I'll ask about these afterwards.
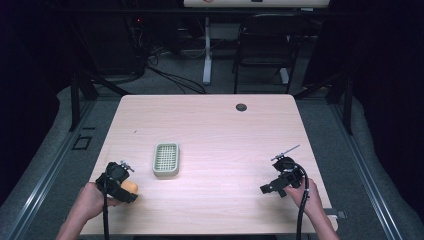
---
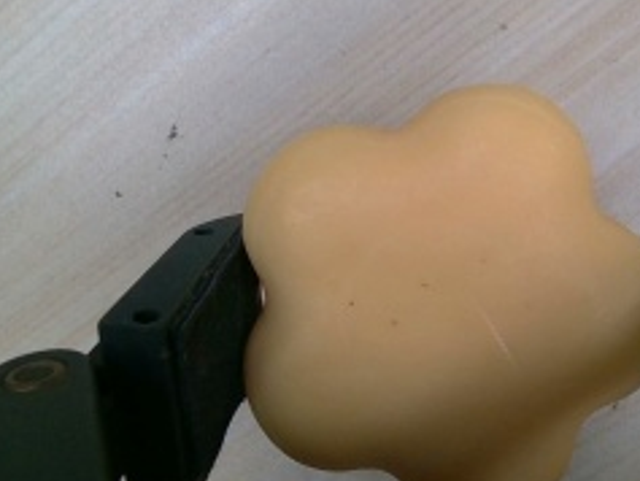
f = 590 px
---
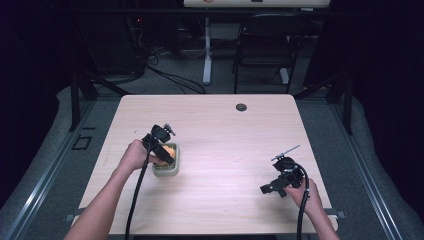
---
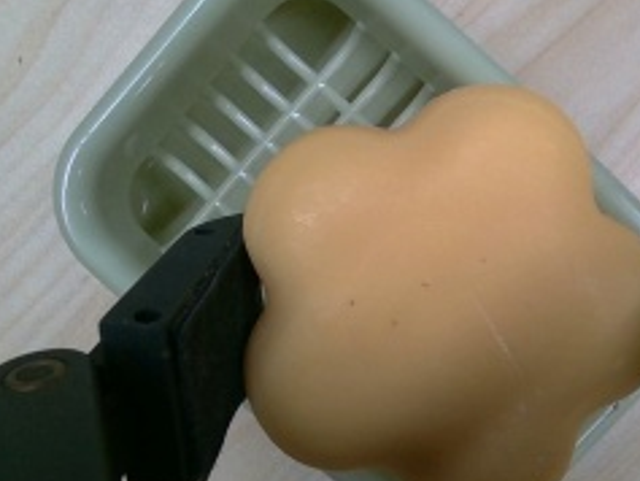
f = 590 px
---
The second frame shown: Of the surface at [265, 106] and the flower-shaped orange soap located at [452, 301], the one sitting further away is the surface at [265, 106].
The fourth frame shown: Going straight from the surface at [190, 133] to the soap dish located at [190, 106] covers 0.006 m.
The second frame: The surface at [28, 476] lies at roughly 0.059 m from the camera.
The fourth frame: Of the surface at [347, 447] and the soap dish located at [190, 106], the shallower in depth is the surface at [347, 447].
